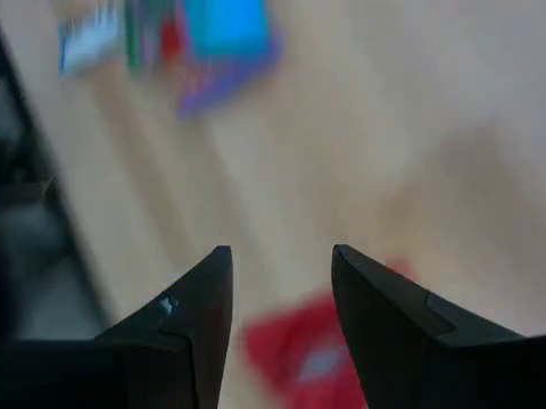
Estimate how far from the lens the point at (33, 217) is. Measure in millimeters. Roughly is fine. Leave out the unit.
296
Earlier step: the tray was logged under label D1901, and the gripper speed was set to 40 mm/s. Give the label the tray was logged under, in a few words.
Label D1901
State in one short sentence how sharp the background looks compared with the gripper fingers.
The background is very blurry, while the gripper fingers look fairly sharp.
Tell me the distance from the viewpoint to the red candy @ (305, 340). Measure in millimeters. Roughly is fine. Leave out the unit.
205
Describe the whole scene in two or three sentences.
Two black gripper fingers reach in from the bottom of the view over a light wood-coloured surface. A blurry red item with a pale patch lies by the fingers, and a cluster of colourful items, including blue, purple, red and green ones, sits near the top left. A dark area is visible past the surface's edge on the left.
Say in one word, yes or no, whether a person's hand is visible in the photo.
No
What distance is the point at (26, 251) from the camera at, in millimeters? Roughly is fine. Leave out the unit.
302
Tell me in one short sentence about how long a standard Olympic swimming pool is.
An Olympic swimming pool is 50 metres long.
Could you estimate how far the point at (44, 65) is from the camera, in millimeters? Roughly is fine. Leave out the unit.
283
